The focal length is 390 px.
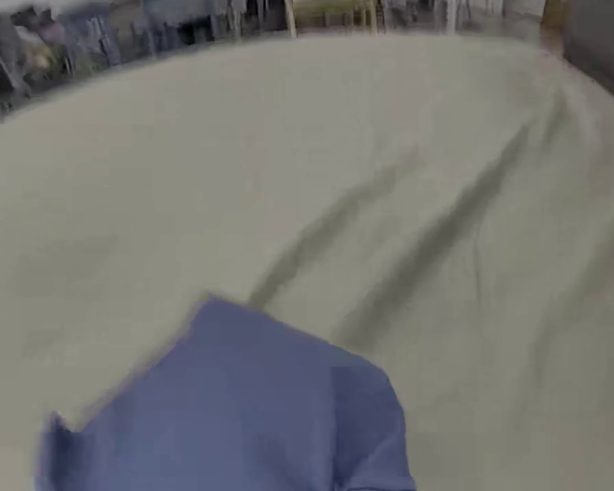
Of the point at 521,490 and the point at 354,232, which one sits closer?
the point at 521,490

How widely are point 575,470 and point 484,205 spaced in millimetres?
240

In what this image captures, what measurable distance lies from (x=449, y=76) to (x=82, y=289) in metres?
0.655

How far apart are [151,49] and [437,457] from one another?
375.5cm

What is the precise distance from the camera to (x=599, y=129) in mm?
472

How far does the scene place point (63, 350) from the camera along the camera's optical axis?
0.904 ft

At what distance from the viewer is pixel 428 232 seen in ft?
1.029

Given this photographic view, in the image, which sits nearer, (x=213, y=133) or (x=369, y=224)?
(x=369, y=224)

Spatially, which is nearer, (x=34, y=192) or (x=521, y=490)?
(x=521, y=490)

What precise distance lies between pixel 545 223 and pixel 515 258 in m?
0.066

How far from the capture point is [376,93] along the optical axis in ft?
1.917

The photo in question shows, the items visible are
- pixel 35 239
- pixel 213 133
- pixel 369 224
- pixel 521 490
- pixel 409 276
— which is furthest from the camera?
pixel 213 133

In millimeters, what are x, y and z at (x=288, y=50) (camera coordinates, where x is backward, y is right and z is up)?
(-921, -49, 491)

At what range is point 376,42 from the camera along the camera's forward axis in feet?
2.989

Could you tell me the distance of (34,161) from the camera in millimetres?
675

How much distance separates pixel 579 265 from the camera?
0.885 ft

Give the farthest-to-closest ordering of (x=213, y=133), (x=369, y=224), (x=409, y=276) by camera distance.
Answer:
(x=213, y=133), (x=369, y=224), (x=409, y=276)

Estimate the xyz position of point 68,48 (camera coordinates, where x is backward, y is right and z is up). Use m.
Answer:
(-3.070, -2.210, 2.004)

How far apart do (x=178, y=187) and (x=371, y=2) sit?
2.364 meters

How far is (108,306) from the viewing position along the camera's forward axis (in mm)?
305

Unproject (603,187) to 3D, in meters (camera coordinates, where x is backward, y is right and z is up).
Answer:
(-0.354, 0.320, 0.085)

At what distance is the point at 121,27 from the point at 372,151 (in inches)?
132.43

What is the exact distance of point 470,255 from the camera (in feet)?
0.949
